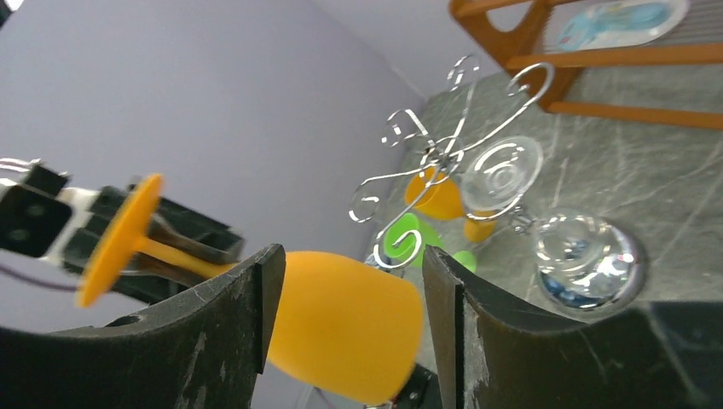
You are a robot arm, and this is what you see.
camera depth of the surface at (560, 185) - 63.4 centimeters.
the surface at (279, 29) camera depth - 91.2 centimeters.
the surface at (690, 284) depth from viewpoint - 43.5 centimeters.
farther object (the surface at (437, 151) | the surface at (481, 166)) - The surface at (437, 151).
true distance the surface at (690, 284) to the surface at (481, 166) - 34.1 centimeters.
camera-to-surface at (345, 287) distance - 21.5 centimeters.
